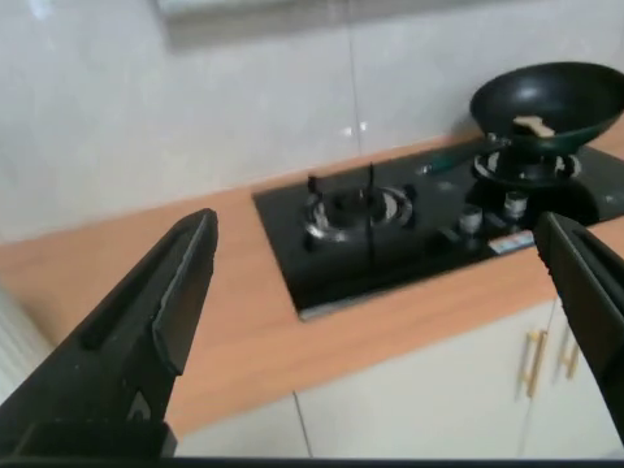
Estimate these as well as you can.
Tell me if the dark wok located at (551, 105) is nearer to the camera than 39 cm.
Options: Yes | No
No
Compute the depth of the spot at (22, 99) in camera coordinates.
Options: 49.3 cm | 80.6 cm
80.6 cm
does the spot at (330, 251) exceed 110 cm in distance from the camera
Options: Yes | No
No
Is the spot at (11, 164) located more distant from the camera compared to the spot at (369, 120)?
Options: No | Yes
No
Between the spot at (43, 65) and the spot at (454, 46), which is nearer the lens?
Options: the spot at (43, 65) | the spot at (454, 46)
the spot at (43, 65)
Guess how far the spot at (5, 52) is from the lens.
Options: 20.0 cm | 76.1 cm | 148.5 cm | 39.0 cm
76.1 cm
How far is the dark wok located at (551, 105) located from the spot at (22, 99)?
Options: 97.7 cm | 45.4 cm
97.7 cm
